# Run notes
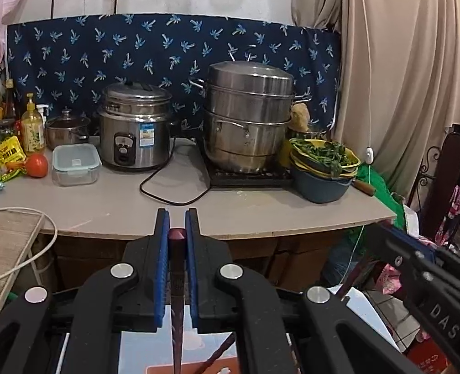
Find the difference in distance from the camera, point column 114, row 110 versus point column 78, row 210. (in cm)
Approx. 13.2 cm
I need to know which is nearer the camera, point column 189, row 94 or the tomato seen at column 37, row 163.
The tomato seen at column 37, row 163
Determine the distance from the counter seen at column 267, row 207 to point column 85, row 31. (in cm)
Approx. 90.9 cm
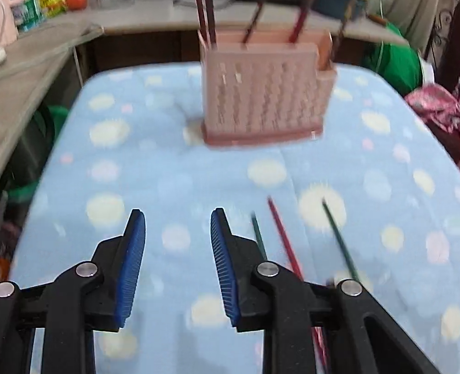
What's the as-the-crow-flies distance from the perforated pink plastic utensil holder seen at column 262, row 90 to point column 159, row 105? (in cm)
Approx. 19.6 cm
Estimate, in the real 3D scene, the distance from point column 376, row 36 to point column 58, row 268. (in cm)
Approx. 103.2 cm
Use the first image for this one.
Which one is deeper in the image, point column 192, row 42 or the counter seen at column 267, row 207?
Point column 192, row 42
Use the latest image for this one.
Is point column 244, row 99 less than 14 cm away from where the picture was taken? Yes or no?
No
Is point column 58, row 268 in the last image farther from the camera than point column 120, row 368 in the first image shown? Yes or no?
No
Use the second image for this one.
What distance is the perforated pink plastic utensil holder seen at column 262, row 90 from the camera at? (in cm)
Approx. 32.5 cm
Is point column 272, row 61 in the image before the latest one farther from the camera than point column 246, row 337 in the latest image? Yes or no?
Yes
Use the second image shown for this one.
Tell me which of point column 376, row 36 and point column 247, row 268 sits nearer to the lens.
Point column 247, row 268
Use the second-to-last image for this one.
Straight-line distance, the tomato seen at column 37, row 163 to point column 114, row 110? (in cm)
Approx. 29.6 cm
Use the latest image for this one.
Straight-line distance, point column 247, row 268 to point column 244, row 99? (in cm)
Approx. 27.7 cm
